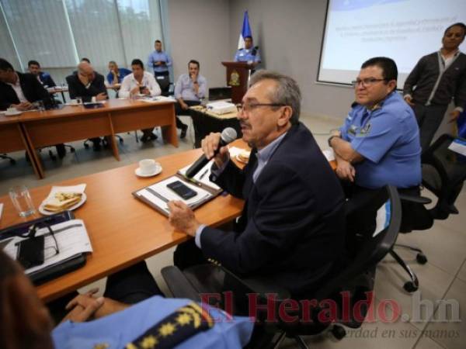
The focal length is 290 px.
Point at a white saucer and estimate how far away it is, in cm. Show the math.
Position in the image: (69, 209)
Opposite edges: (39, 211), (86, 199)
Apparent size = √((86 - 39)² + (211 - 199)²) = 49 px
Real size ≈ 17.1 cm
Depth = focal length · real size / apparent size = 290 · 17.1 / 49 = 101.2 cm
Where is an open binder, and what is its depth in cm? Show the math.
Position in the image: (166, 195)
Opposite edges: (136, 198), (214, 183)
Apparent size = √((214 - 136)² + (198 - 183)²) = 79 px
Real size ≈ 31.0 cm
Depth = focal length · real size / apparent size = 290 · 31.0 / 79 = 113.8 cm
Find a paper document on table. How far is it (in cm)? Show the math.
Position in the image: (168, 195)
Opposite edges: (137, 193), (212, 195)
Apparent size = √((212 - 137)² + (195 - 193)²) = 75 px
Real size ≈ 28.7 cm
Depth = focal length · real size / apparent size = 290 · 28.7 / 75 = 111.0 cm
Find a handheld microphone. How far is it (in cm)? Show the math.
Position in the image: (203, 158)
Opposite edges: (187, 177), (234, 129)
Apparent size = √((234 - 187)² + (177 - 129)²) = 67 px
Real size ≈ 26.1 cm
Depth = focal length · real size / apparent size = 290 · 26.1 / 67 = 113.0 cm
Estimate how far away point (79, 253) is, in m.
0.801
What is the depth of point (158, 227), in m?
0.939
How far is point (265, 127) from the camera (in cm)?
94.2
